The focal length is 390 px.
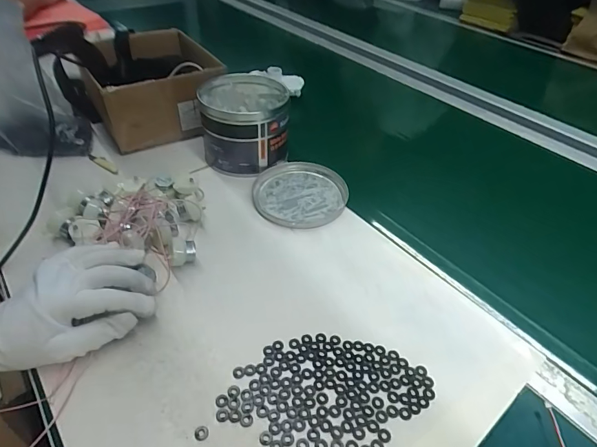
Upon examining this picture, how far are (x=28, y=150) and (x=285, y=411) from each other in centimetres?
52.3

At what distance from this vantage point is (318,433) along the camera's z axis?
0.315m

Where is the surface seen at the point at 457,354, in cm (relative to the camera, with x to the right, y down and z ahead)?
(15.5, 12.8, 37.7)

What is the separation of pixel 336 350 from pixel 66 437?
9.21 inches

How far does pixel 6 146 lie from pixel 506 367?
701mm

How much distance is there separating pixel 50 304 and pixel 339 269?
0.280 meters

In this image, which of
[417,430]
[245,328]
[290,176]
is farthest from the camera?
[290,176]

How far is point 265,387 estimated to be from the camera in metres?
0.340

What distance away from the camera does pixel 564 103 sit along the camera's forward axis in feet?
3.658

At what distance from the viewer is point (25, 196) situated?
58.9 cm

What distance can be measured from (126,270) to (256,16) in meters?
1.015

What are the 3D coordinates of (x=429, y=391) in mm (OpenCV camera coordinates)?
(118, 151, 345)

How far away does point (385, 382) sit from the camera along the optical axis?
350mm

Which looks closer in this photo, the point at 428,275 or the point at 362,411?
the point at 362,411

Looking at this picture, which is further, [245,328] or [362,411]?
[245,328]

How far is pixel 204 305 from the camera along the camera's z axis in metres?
0.415

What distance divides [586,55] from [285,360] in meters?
1.171

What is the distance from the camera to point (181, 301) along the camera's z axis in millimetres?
415

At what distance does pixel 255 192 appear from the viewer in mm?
537

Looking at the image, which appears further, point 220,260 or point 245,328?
point 220,260

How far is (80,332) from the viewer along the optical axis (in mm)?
339

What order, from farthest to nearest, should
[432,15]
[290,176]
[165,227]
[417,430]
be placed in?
[432,15] > [290,176] > [165,227] > [417,430]

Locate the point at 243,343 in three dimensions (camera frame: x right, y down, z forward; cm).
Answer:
(-5.3, 11.6, 37.3)
